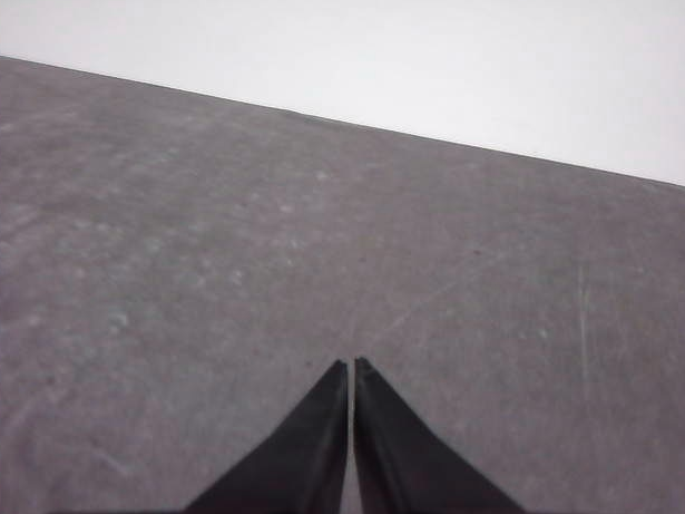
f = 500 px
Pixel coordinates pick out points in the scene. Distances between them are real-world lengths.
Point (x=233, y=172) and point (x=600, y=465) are 42.0 centimeters apart.
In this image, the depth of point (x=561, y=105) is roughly 66.5 centimeters.
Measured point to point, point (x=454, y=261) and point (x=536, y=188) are 22.8 centimeters apart.
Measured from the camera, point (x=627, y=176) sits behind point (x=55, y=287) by 33.4 centimeters.
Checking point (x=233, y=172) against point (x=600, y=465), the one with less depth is point (x=600, y=465).
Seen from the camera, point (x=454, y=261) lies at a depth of 45.0 centimeters.
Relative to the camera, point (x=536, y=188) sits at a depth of 61.1 centimeters.
